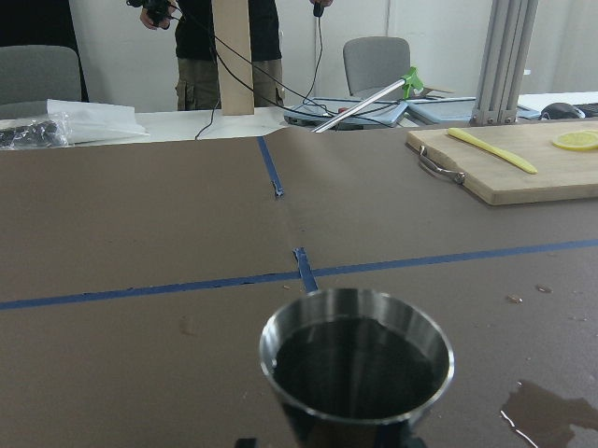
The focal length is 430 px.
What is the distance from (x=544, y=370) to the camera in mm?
255

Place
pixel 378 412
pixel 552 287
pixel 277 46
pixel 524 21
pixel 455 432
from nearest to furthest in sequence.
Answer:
pixel 378 412
pixel 455 432
pixel 552 287
pixel 524 21
pixel 277 46

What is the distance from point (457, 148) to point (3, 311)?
52.0 centimetres

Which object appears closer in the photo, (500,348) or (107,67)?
(500,348)

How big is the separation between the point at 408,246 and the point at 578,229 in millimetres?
169

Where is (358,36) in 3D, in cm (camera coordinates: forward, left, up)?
(252.7, -34.2, 110.4)

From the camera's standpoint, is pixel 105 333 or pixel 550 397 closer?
pixel 550 397

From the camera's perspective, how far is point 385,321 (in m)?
0.186

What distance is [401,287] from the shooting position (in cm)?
32.9

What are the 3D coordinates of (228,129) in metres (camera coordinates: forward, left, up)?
(1.123, 0.184, 0.252)

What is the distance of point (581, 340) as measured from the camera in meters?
0.277

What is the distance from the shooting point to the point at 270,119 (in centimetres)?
122.1

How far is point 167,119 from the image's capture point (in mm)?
1222

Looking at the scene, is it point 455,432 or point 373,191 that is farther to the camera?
point 373,191

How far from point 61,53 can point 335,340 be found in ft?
7.413

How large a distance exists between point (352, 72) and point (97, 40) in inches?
51.92

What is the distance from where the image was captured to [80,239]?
40.2 centimetres

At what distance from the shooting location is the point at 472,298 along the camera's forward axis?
1.037 ft

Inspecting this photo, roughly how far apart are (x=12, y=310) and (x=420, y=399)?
0.292 metres

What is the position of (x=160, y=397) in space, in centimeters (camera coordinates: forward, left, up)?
(24.2, 7.8, -9.5)

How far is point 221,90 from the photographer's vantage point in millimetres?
1220

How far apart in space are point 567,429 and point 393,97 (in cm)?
116.8

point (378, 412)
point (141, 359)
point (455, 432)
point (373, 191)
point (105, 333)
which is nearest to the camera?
point (378, 412)
